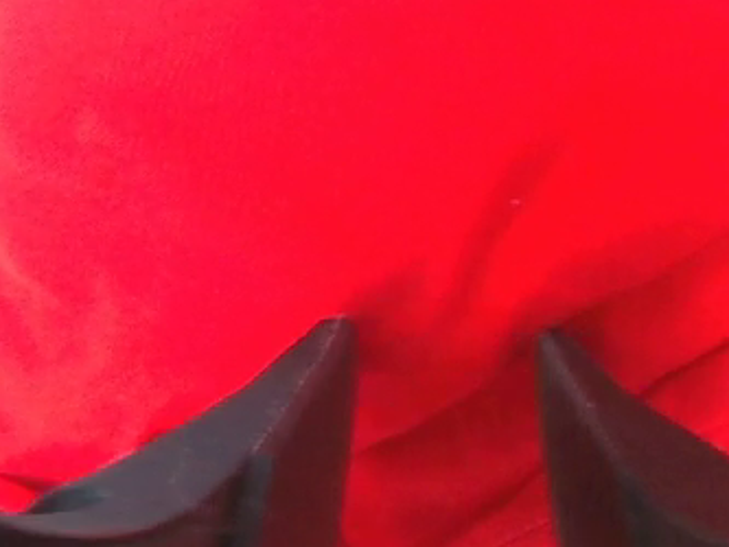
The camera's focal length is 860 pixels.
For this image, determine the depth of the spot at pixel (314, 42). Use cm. 12.8 cm.
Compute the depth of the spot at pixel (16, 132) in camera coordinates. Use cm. It's 14.6 cm away.
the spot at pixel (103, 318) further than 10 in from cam No
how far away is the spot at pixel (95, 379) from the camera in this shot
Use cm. Its depth is about 17.5 cm.
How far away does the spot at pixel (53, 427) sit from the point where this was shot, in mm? Maybe 188 mm.
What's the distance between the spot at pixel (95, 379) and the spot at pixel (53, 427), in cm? roughly 2.1 cm
